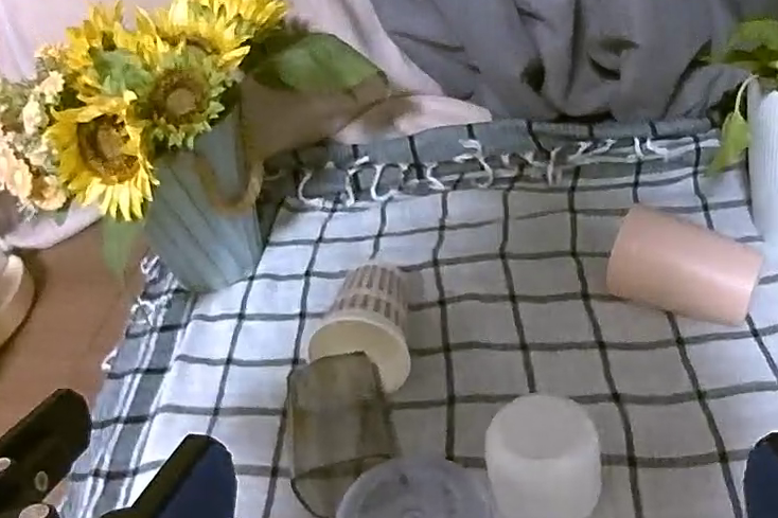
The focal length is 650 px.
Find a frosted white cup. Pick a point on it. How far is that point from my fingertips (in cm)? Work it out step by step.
Where the fingertips would meet: pixel (492, 435), depth ~ 12.9 cm
Frosted white cup: pixel (541, 439), depth ~ 33.8 cm
Ahead = object depth - fingertip depth = 33.8 - 12.9 = 20.9 cm
Right of the fingertips ~ 2.8 cm
Down from the fingertips ~ 6.1 cm
Total distance = sqrt(ahead**2 + right**2 + down**2) = sqrt(20.9**2 + 2.8**2 + 6.1**2) = 22.0 cm
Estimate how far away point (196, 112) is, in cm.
40.9
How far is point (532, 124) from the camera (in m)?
0.649
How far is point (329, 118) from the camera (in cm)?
65.7
